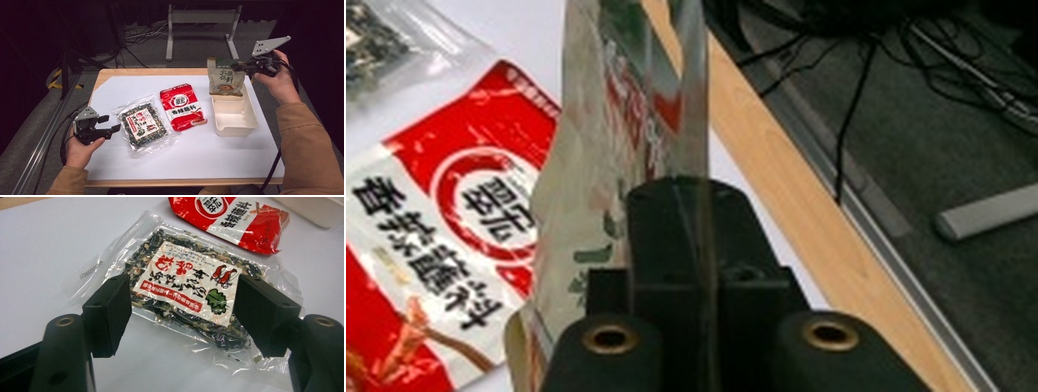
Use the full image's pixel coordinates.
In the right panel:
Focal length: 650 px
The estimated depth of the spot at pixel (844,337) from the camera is 7.3 centimeters.
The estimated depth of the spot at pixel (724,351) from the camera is 7.8 centimeters.
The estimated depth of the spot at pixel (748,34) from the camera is 169.8 centimeters.
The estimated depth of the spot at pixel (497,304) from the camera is 34.6 centimeters.
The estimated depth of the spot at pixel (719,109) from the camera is 51.9 centimeters.
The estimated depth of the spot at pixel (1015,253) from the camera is 155.4 centimeters.
